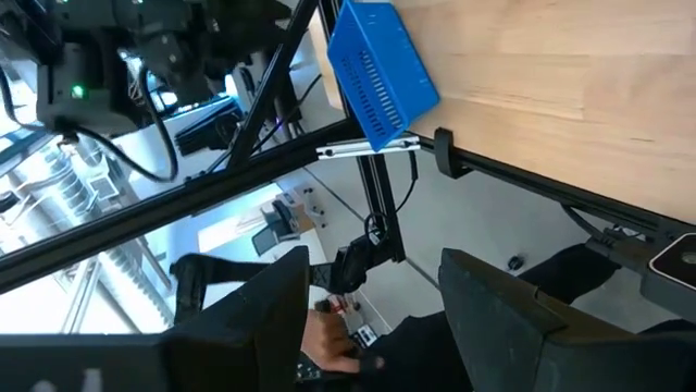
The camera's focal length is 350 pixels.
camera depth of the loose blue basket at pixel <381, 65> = 38 centimeters.
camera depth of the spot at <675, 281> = 20 centimeters.
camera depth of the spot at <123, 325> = 437 centimeters.
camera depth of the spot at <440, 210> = 215 centimeters.
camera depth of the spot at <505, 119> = 33 centimeters.
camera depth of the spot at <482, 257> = 194 centimeters.
